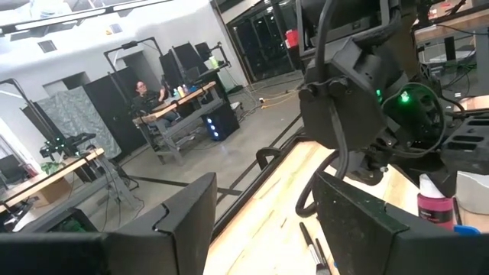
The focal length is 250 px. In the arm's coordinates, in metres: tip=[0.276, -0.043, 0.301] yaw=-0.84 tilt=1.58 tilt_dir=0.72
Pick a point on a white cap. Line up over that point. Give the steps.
White cap: at (429, 190)
Spot straight below the gripper: below the image
Gap right in the image ≈ 0.151 m
Gap up in the image ≈ 0.144 m
Image right, in the arm's axes = (cos(yaw), sin(yaw)) = (cos(-0.84), sin(-0.84)) = (0.667, -0.745)
Image up, in the arm's axes = (-sin(yaw), cos(yaw)) = (0.745, 0.667)
Move = gap right × image right + gap up × image up = 0.151 × (0.667, -0.745) + 0.144 × (0.745, 0.667) = (0.208, -0.016) m
Goal = tip + move = (0.276, -0.043) + (0.208, -0.016) = (0.484, -0.059) m
Length of the move = √(0.208² + (-0.016)²) = 0.209 m
Lined up already (within 0.02 m)? 0.209 ≥ 0.02, so no
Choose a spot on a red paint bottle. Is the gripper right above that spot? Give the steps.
Red paint bottle: at (435, 205)
Spot straight below the gripper: below the image
Gap right in the image ≈ 0.153 m
Gap up in the image ≈ 0.138 m
Image right, in the arm's axes = (cos(yaw), sin(yaw)) = (cos(-0.84), sin(-0.84)) = (0.667, -0.745)
Image up, in the arm's axes = (-sin(yaw), cos(yaw)) = (0.745, 0.667)
Move = gap right × image right + gap up × image up = 0.153 × (0.667, -0.745) + 0.138 × (0.745, 0.667) = (0.205, -0.022) m
Goal = tip + move = (0.276, -0.043) + (0.205, -0.022) = (0.481, -0.065) m
Length of the move = √(0.205² + (-0.022)²) = 0.206 m
Lined up (within 0.02 m)? 0.206 ≥ 0.02, so no
